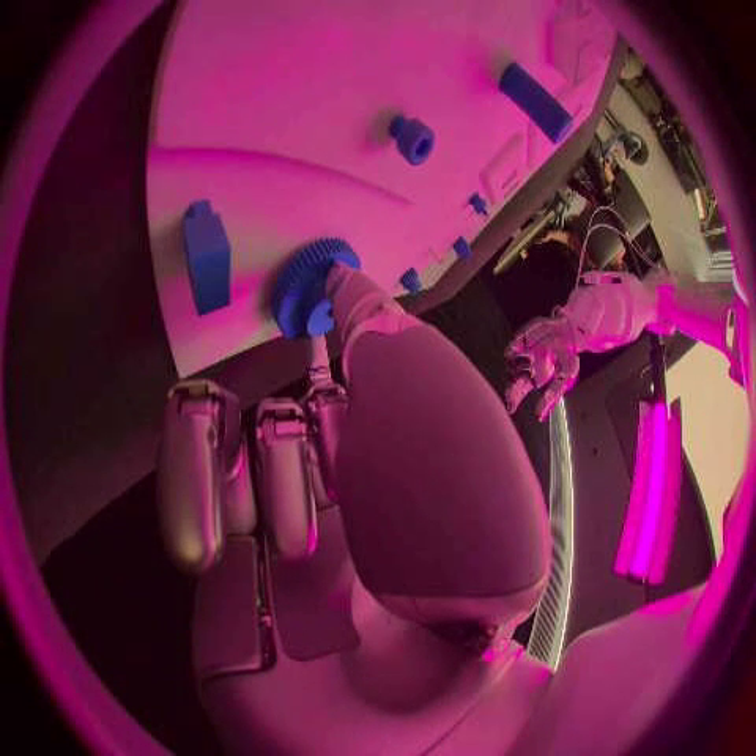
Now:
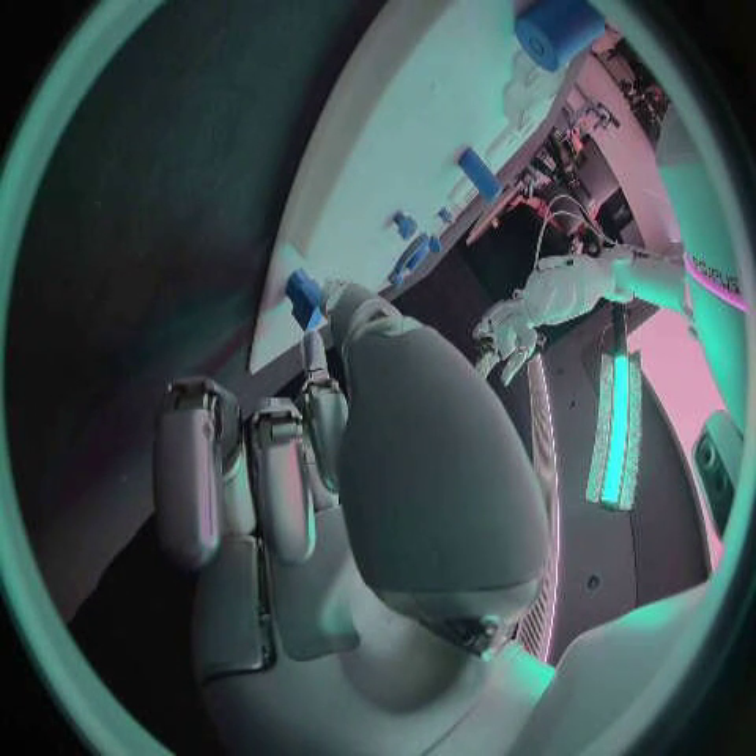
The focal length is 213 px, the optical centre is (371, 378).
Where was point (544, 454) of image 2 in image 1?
[561, 503]
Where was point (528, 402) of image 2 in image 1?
[547, 444]
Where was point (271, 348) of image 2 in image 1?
[212, 345]
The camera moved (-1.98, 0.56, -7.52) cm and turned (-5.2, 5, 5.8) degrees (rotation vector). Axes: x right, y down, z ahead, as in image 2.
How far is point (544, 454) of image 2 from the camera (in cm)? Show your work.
Same point in image 1: (561, 503)
Lens distortion: too large to triangulate
Depth by eye ≈ 148.3 cm
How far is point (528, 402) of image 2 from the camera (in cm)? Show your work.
Same point in image 1: (547, 444)
Lens distortion: too large to triangulate
Depth by eye ≈ 202.5 cm
